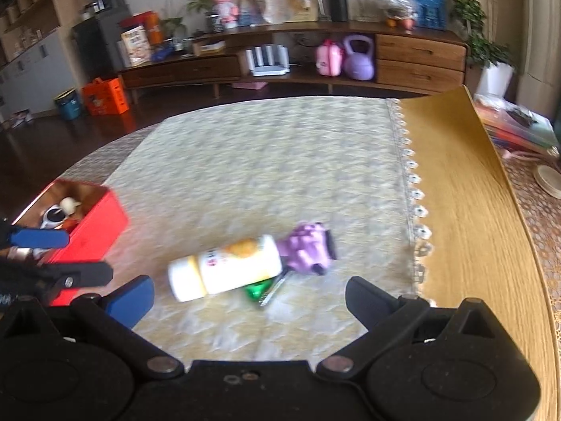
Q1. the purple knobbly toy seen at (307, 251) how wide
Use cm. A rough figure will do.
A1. The real width of the purple knobbly toy seen at (307, 251) is roughly 5 cm.

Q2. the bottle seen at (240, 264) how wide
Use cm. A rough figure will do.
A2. The real width of the bottle seen at (240, 264) is roughly 4 cm.

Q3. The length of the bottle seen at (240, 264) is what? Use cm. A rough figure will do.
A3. The physical length of the bottle seen at (240, 264) comes to roughly 11 cm.

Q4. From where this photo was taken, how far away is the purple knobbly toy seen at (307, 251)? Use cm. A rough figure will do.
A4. From where the picture was taken, the purple knobbly toy seen at (307, 251) is about 28 cm away.

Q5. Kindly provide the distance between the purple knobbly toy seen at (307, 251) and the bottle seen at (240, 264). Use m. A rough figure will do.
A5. The vector from the purple knobbly toy seen at (307, 251) to the bottle seen at (240, 264) has a length of 0.06 m.

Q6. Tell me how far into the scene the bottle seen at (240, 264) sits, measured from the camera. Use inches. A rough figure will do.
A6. The bottle seen at (240, 264) is at a depth of 11 in.

